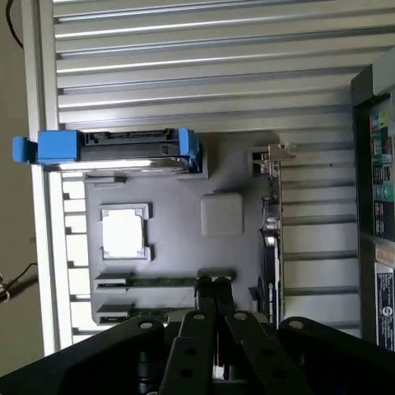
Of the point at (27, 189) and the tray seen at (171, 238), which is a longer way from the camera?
point at (27, 189)
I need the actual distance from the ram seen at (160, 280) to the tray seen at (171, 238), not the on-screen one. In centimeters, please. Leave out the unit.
4.8
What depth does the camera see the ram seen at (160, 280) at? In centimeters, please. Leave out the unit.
35.3
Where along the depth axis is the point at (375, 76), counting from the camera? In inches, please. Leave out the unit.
11.5
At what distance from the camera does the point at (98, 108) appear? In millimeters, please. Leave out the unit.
365
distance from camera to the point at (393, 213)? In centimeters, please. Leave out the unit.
29.8
